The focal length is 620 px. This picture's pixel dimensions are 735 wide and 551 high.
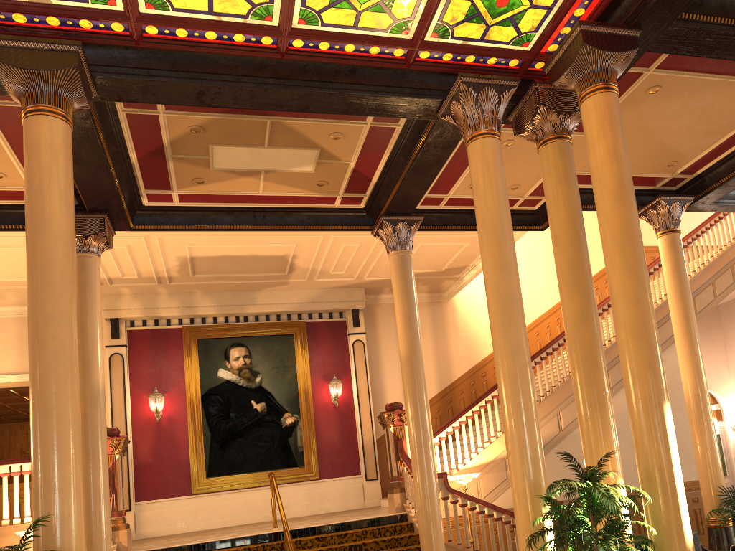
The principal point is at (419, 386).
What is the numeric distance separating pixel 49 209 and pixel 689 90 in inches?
274

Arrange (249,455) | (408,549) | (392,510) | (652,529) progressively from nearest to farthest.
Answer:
(652,529)
(408,549)
(392,510)
(249,455)

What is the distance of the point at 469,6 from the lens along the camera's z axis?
18.4 feet

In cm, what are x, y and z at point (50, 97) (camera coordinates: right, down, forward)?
(-301, -236, 508)

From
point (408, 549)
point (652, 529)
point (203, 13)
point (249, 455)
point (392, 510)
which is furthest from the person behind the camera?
point (249, 455)

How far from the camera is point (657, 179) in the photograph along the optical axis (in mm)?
9806

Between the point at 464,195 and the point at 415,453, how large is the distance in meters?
3.97

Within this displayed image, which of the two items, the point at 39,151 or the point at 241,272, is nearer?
the point at 39,151

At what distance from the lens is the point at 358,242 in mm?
11154

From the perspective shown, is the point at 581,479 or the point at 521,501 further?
the point at 521,501

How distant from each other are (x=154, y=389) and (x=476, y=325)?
7341 mm

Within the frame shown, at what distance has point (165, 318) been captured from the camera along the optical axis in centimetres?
1280

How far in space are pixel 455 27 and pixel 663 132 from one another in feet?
12.7

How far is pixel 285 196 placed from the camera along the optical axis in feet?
29.0

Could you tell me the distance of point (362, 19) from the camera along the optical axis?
5.61 m

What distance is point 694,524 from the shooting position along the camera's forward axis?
37.9 ft

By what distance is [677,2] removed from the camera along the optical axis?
5483mm

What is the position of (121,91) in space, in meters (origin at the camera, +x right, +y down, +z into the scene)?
(-2.75, -2.71, 5.73)

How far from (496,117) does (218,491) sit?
9248 mm

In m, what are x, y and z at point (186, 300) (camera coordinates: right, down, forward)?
(-4.68, -1.75, 12.65)

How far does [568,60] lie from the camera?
19.0ft

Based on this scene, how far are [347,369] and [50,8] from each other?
30.4 feet

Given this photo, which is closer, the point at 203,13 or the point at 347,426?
the point at 203,13
